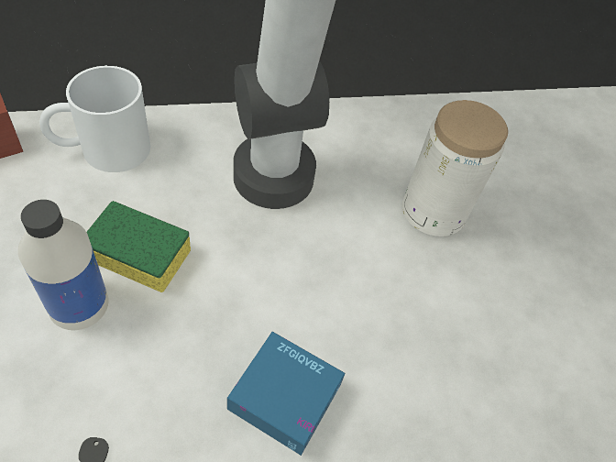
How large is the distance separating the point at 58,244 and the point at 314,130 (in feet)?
1.27

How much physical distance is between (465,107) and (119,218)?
37.3 cm

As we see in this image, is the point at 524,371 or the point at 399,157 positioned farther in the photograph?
the point at 399,157

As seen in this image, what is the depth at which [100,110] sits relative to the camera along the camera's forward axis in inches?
27.87

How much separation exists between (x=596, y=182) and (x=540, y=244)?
14.2 cm

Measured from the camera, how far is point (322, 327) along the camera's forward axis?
60.2 cm

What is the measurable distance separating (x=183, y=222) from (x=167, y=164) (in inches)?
3.56

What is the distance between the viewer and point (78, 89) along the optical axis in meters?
0.66

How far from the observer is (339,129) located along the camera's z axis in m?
0.78

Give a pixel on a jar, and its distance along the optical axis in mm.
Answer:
(454, 167), 591 mm

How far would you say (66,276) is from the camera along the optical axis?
1.635 ft

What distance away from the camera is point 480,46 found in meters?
2.25

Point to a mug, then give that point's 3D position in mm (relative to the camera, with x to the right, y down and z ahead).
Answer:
(109, 131), at (-218, -109, 641)

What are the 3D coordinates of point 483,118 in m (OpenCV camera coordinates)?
(0.175, -0.112, 0.596)

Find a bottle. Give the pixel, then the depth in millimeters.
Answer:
(61,267), 490 millimeters

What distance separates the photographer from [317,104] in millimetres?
586

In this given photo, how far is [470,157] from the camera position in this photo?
58.0 centimetres

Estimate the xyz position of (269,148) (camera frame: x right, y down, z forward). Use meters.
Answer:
(-0.042, -0.089, 0.632)
